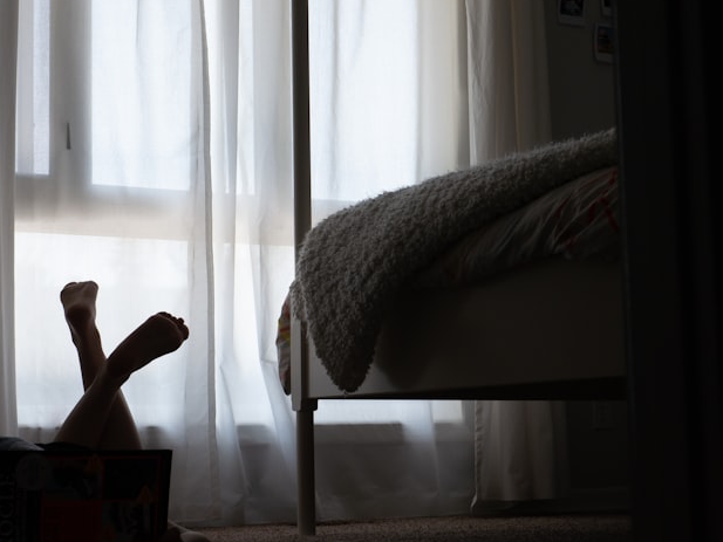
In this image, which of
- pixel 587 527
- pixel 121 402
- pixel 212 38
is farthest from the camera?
pixel 212 38

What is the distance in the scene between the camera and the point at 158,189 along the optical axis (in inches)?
98.0

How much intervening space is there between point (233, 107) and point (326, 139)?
0.87ft

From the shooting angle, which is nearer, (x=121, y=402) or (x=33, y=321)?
(x=121, y=402)

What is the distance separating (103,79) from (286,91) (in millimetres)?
420

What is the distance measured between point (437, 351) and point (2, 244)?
3.77 feet

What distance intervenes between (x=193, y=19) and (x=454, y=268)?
1317mm

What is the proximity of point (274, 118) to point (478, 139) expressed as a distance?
55 cm

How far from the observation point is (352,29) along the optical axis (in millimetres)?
2750

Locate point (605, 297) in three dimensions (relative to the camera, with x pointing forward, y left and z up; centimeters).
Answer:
(121, -26, -3)

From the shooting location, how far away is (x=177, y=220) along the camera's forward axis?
8.17 feet

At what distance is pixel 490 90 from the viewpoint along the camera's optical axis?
285cm

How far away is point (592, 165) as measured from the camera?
1286 millimetres

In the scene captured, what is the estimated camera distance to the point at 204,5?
253cm

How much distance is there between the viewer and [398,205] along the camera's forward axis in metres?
1.52

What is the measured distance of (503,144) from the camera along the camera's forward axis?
9.34ft

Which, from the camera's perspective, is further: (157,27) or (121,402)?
(157,27)

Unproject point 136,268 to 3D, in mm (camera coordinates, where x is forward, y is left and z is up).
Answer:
(2440, 485, 5)

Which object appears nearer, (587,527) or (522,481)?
(587,527)

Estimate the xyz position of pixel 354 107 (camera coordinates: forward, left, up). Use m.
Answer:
(2.75, 0.02, 0.40)

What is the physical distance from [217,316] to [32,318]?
40 centimetres

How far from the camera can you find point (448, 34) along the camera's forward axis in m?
2.89

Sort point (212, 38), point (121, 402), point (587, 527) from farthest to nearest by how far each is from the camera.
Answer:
1. point (212, 38)
2. point (587, 527)
3. point (121, 402)
